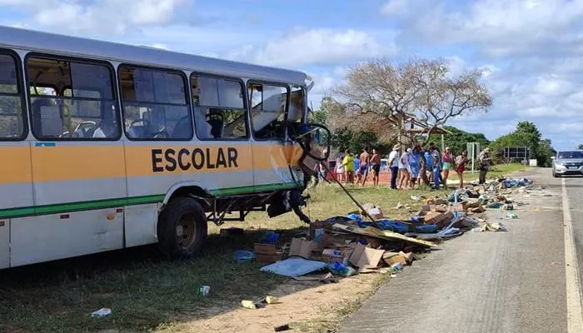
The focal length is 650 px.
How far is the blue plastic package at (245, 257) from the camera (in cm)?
944.5
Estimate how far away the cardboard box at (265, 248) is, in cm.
935.2
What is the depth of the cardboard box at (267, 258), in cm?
933.6
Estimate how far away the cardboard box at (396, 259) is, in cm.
933.6
